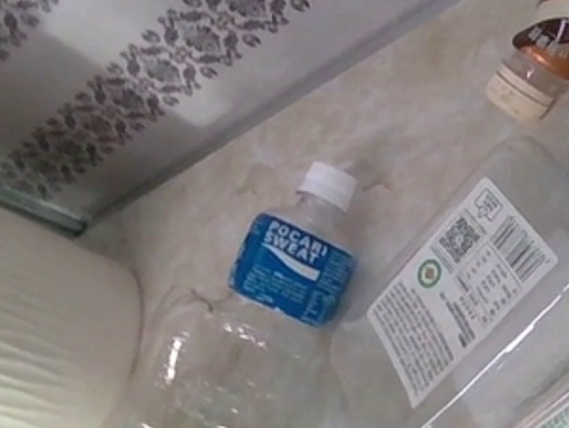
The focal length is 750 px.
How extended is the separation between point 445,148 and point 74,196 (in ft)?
1.80

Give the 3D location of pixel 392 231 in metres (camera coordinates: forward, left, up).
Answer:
(0.432, -0.063, -0.010)

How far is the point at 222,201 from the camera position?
618 mm

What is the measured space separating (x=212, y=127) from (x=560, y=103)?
0.40 metres

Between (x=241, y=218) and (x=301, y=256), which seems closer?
(x=301, y=256)

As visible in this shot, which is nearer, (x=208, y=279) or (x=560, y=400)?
(x=560, y=400)

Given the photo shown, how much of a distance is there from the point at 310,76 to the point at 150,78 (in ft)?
0.48

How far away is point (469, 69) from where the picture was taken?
0.43 m

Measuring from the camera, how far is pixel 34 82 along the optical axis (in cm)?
68.9

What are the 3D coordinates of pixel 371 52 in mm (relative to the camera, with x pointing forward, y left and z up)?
(535, -63, 117)

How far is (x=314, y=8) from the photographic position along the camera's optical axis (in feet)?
1.82

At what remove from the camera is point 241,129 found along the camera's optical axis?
2.153 feet

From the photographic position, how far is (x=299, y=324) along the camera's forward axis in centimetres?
43.6

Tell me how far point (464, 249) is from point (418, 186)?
0.12m

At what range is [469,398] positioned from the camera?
0.919 ft

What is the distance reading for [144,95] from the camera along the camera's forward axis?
681 millimetres

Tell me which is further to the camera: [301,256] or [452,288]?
[301,256]
